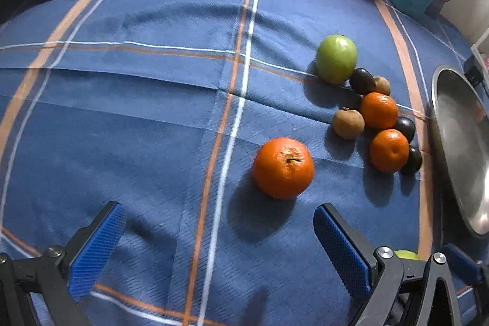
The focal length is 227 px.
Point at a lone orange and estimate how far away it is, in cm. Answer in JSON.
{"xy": [283, 167], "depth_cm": 12.8}
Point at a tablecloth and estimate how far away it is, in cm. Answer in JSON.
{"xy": [139, 106], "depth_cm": 17.4}
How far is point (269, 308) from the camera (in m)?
0.119
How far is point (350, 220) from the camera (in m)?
0.143
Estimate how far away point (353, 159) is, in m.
0.161
